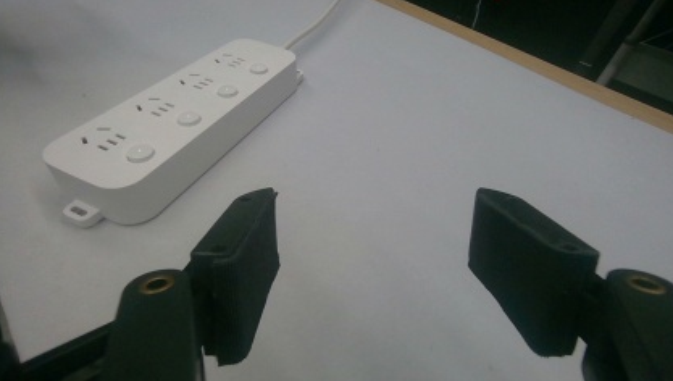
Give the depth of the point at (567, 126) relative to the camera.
Depth: 13.3 inches.
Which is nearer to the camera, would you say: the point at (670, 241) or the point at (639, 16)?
It looks like the point at (670, 241) is nearer.
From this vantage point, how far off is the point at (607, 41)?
That's 59.8 inches.
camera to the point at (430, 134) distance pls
12.1 inches or so.
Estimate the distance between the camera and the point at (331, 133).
Depth: 11.6 inches.
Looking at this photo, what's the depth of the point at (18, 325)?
The camera is 6.5 inches from the point at (18, 325).
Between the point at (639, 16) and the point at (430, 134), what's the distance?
That's roughly 67.8 inches.
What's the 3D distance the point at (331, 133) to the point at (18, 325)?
About 8.9 inches, straight-line.
